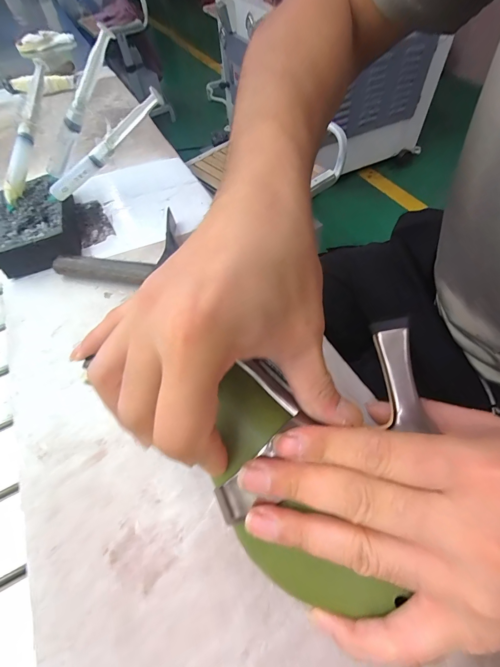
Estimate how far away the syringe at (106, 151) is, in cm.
31.2
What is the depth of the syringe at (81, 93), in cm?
31.5
